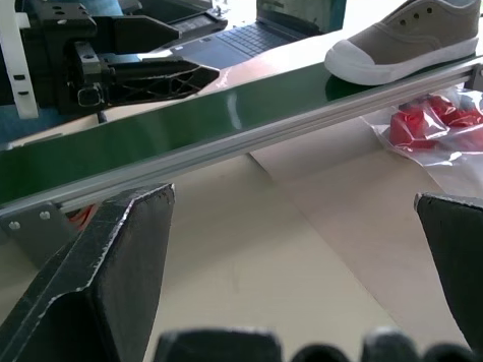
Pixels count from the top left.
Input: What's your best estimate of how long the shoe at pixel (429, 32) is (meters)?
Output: At full length, the shoe at pixel (429, 32) measures close to 0.152 m.
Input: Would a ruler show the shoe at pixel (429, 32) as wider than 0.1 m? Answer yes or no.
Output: no
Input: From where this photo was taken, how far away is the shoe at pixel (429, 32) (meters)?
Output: The shoe at pixel (429, 32) sits 0.368 m from the camera.
